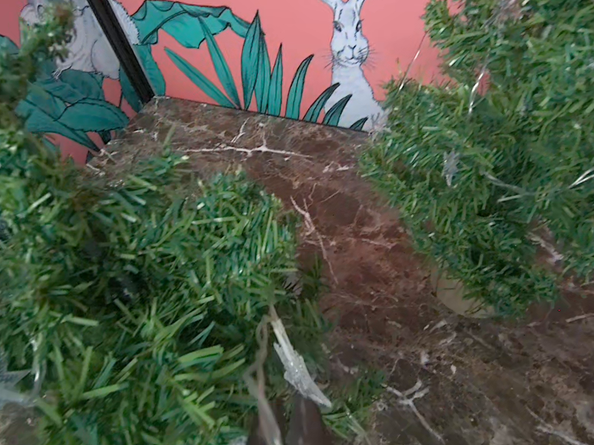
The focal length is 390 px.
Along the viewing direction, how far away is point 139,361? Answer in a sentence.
Point 139,361 sits about 15.7 centimetres away.
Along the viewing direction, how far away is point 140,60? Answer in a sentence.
Point 140,60 sits about 85.7 centimetres away.
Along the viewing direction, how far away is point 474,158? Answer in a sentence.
Point 474,158 sits about 29.0 centimetres away.
